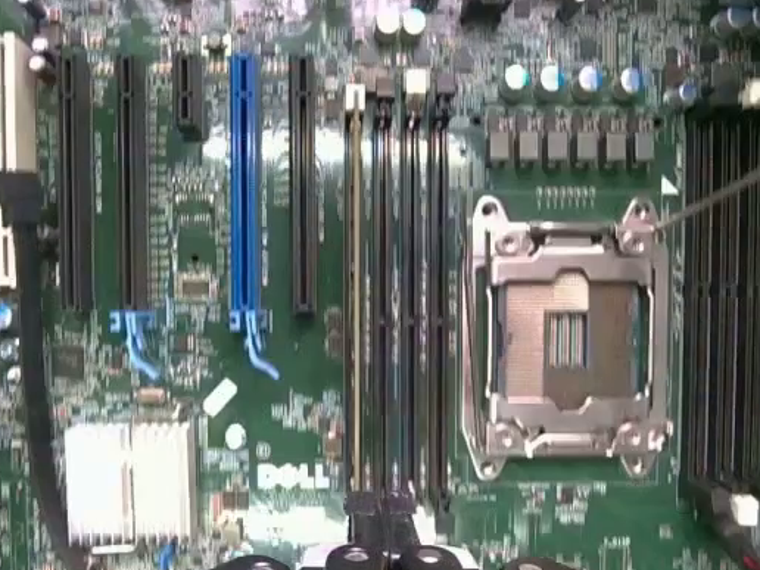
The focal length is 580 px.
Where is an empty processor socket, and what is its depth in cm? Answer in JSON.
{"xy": [564, 336], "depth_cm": 21.1}
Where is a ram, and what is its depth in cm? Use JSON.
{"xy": [354, 292], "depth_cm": 21.2}
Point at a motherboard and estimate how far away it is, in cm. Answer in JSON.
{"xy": [314, 395], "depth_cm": 21.4}
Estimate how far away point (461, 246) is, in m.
0.212
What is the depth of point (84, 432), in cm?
20.7
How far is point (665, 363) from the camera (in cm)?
21.3
